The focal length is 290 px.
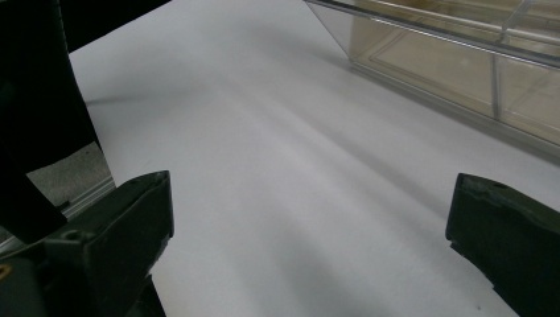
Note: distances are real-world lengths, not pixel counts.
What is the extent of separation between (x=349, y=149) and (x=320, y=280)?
0.301 feet

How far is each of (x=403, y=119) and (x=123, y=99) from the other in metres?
0.306

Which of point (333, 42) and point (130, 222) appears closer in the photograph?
point (130, 222)

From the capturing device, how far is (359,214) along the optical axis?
0.564 feet

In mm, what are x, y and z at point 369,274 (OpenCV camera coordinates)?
(47, 61, 150)

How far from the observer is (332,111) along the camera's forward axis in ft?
0.764

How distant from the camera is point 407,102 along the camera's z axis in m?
0.217

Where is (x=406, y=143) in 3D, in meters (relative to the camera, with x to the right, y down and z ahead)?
(0.086, -0.010, 0.194)

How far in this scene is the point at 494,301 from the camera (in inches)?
5.05

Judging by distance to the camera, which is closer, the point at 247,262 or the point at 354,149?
the point at 247,262

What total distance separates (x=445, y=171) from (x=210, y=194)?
15.8 cm

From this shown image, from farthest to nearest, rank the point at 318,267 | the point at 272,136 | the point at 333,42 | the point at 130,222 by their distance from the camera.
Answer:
the point at 333,42
the point at 272,136
the point at 318,267
the point at 130,222

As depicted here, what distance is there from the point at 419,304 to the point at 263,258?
0.277 ft

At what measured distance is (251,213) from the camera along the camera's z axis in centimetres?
19.3

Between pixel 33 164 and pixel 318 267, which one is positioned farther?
pixel 33 164

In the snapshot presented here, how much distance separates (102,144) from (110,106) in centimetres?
6.8

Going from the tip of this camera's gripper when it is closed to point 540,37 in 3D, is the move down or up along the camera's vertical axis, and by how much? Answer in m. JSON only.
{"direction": "up", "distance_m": 0.051}

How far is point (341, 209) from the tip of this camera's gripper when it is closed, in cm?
7.6

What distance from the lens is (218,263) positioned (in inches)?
6.93

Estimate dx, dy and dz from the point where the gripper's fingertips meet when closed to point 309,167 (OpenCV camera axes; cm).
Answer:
(1.3, 0.0, 9.2)

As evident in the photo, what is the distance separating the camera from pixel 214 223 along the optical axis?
19.5 cm

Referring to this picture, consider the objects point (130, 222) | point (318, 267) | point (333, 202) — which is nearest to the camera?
point (130, 222)

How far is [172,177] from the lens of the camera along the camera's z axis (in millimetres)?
234

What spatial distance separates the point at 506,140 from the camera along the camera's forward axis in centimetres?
17.6

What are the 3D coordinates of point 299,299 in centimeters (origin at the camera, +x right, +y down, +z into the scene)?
(1.0, 7.5, 15.1)

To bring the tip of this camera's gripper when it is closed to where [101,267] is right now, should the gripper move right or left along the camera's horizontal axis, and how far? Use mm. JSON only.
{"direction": "left", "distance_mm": 44}

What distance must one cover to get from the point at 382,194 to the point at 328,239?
44 mm
